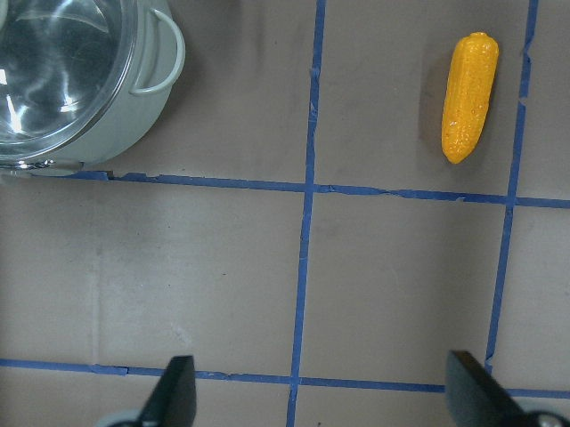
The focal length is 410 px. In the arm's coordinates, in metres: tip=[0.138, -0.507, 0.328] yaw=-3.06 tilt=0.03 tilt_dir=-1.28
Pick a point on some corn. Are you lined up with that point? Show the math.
Corn: at (476, 55)
Spot straight below the gripper: (300, 246)
Offset right in the image: about 0.183 m
Offset up in the image: about 0.204 m
Image right, in the arm's axes = (cos(yaw), sin(yaw)) = (cos(-3.06), sin(-3.06)) = (-0.997, -0.082)
Image up, in the arm's axes = (-sin(yaw), cos(yaw)) = (0.082, -0.997)
Move = offset right * image right + offset up * image up = 0.183 * (-0.997, -0.082) + 0.204 * (0.082, -0.997) = (-0.166, -0.218) m
New position = tip + move = (0.138, -0.507) + (-0.166, -0.218) = (-0.028, -0.725) m
Distance to move = sqrt((-0.166)^2 + (-0.218)^2) = 0.274 m
Lined up (within 0.02 m)? 0.274 >= 0.02, so no
